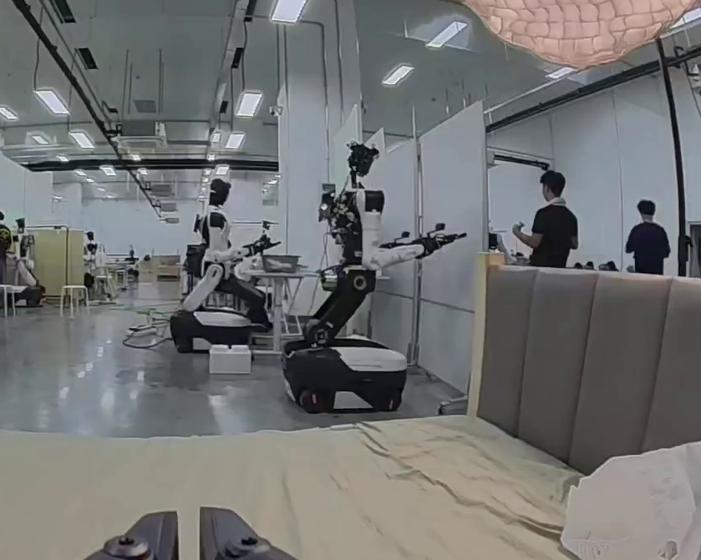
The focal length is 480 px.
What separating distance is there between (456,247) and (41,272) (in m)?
5.78

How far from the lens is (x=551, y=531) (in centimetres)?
58.7

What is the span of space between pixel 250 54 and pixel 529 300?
6.75 metres

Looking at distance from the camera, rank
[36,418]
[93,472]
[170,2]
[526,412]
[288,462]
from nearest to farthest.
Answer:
[93,472] < [288,462] < [526,412] < [36,418] < [170,2]

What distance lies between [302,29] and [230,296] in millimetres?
3913

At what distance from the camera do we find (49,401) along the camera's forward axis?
2.35 metres

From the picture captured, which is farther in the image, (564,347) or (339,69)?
(339,69)

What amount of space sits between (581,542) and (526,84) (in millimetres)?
8330

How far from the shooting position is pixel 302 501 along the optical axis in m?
0.66

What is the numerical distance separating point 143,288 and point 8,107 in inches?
158.55

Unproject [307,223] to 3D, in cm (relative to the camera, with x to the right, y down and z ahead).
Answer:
(-51.6, -70.8, 593.1)

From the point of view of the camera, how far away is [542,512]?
0.64 meters

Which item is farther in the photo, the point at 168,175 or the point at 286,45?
the point at 168,175

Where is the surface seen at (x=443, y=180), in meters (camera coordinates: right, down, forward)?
(0.639, -0.653, 3.160)

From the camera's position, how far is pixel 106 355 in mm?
3645

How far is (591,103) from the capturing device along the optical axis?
22.777 ft

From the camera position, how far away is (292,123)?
5941 millimetres

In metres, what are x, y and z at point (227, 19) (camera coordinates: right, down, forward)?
(-1.513, -3.768, 6.045)

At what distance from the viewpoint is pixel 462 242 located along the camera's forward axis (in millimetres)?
2929

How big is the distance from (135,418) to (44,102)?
635.3 centimetres

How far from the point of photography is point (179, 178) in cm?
687.1

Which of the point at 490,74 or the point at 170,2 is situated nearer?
the point at 170,2

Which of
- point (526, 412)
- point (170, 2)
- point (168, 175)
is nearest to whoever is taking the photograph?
point (526, 412)
